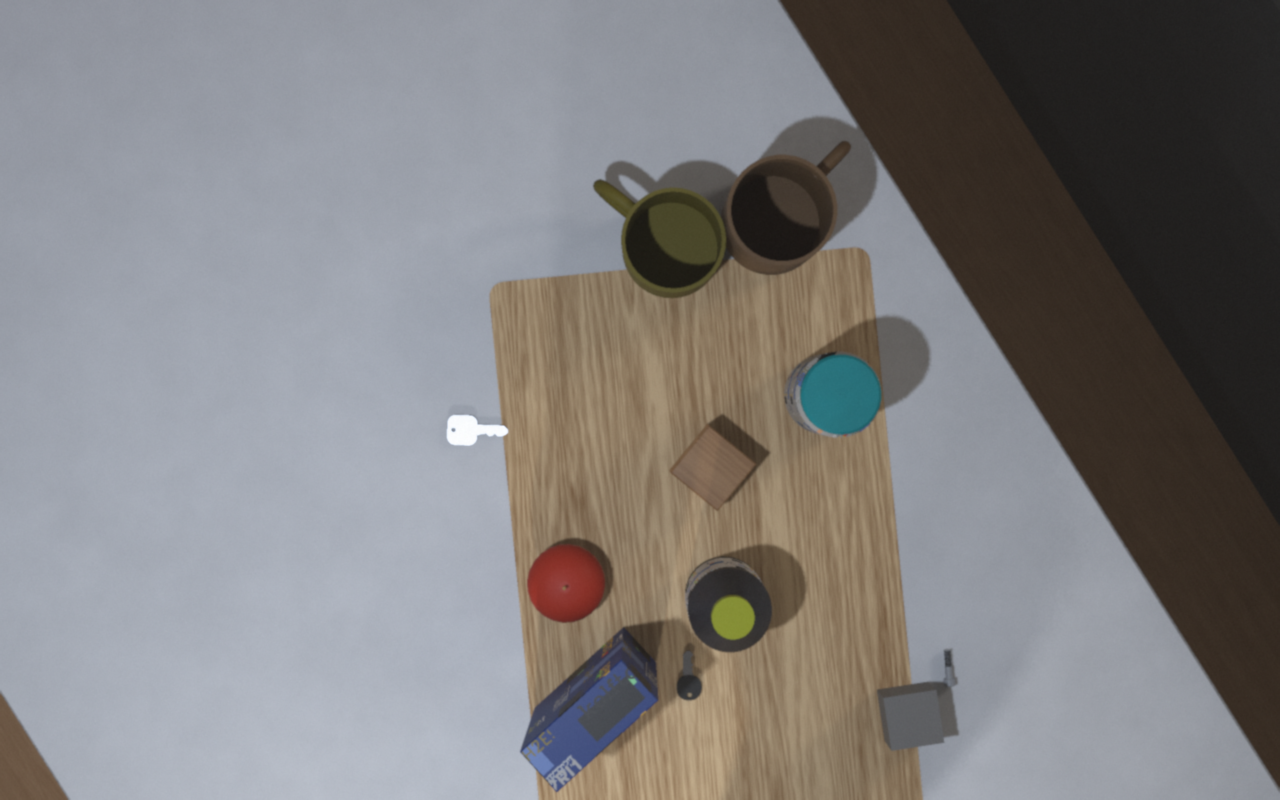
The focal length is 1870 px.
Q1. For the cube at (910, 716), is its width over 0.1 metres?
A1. no

